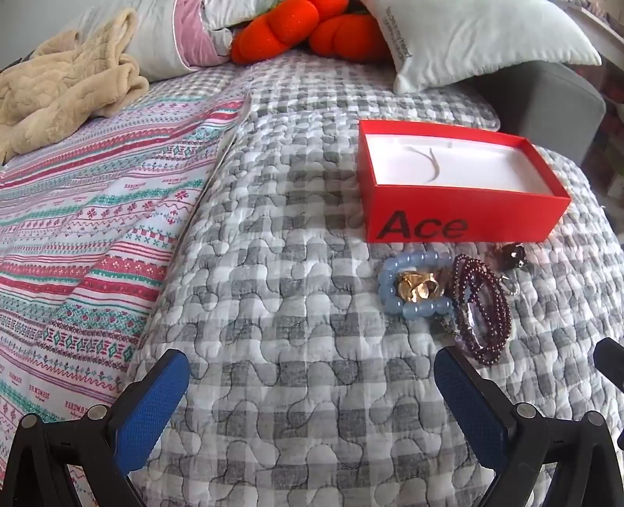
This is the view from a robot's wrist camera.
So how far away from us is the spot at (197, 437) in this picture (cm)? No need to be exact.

14 centimetres

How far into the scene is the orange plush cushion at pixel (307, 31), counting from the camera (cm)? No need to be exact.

53 centimetres

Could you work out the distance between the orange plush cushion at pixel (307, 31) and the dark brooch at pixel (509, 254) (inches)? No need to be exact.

26 inches

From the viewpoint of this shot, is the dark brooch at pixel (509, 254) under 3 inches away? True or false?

false

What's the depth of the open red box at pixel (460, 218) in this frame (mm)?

191 millimetres

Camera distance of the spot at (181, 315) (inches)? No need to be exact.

8 inches

